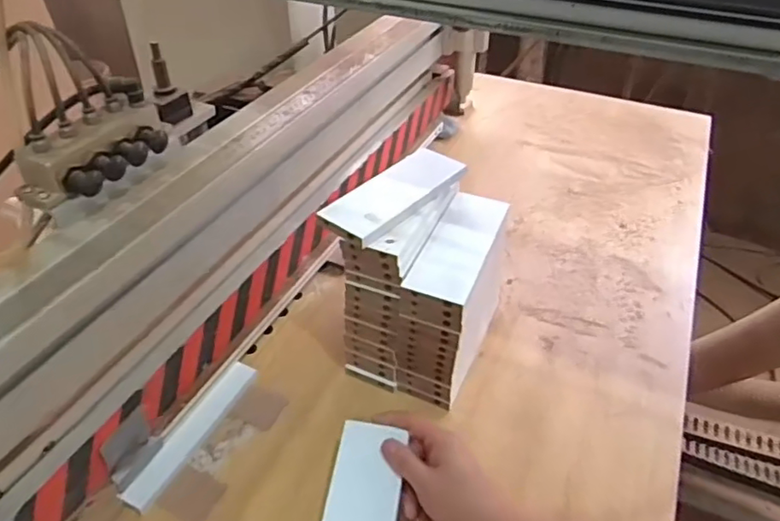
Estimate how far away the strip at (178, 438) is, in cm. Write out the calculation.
Edge pixels: (244, 364), (128, 506)
True span ≈ 18.2 cm
Span in the image = √((244 − 128)² + (506 − 364)²) = 183 px
Focal length ≈ 590 px
Distance = focal length × true span ÷ span in the image = 590 × 18.2 ÷ 183 = 58.7 cm
